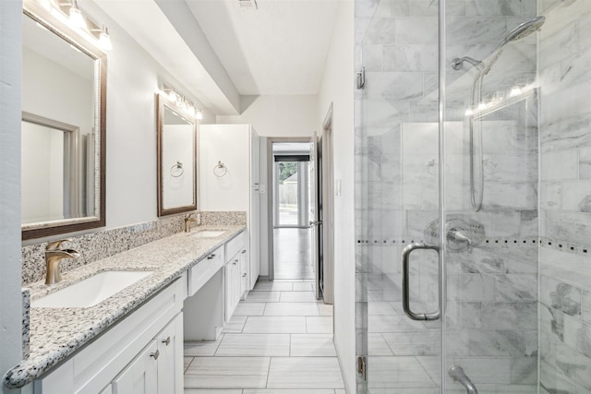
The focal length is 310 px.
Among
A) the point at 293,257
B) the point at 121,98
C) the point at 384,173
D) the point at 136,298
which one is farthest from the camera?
the point at 293,257

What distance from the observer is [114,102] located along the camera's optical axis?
6.42 ft

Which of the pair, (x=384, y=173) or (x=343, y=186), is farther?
(x=343, y=186)

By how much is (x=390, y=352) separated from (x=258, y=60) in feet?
9.52

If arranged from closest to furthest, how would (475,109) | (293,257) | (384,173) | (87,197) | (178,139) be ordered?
(475,109)
(384,173)
(87,197)
(178,139)
(293,257)

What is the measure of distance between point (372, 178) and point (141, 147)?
1.74 metres

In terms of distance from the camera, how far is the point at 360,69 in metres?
1.66

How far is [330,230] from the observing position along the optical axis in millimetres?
3404

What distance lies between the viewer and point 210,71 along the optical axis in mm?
2844

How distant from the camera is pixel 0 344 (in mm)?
593

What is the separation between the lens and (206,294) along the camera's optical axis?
259 cm

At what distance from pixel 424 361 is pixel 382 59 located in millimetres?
1251

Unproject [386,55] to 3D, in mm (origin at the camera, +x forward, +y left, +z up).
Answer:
(1380, -405, 629)

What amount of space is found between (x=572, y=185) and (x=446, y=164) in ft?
1.29

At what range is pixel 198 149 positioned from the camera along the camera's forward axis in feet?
11.7

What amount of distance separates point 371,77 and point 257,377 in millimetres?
2003

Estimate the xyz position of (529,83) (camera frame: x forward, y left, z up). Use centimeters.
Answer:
(88, -67, 32)

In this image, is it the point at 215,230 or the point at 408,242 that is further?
the point at 215,230

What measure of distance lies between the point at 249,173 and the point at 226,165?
11.4 inches

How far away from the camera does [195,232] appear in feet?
10.1

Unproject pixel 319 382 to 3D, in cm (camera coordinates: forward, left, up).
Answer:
(206, -16, -123)

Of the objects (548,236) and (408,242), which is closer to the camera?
(548,236)

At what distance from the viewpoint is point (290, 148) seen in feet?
29.0
